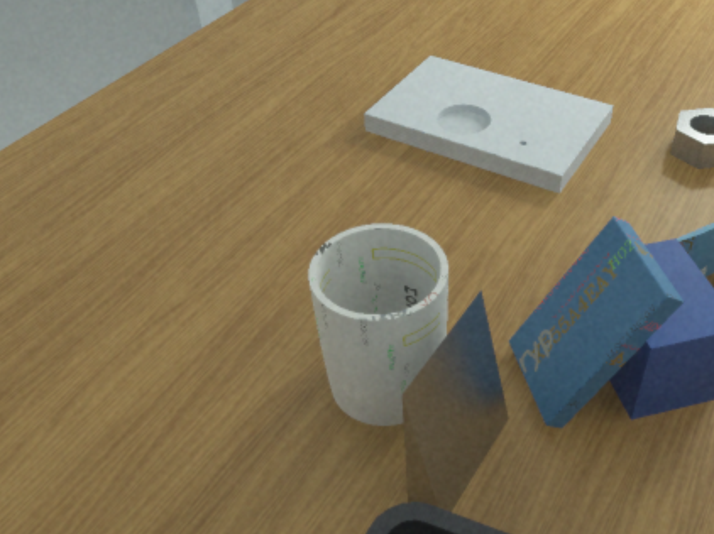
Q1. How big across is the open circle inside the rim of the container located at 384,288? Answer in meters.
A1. 0.05

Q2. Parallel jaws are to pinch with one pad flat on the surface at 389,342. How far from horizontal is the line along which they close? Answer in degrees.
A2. 1

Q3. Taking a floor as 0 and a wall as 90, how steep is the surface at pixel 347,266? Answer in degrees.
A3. 89

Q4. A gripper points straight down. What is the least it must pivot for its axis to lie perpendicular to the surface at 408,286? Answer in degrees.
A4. 89

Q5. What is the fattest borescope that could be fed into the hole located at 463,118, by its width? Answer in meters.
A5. 0.04

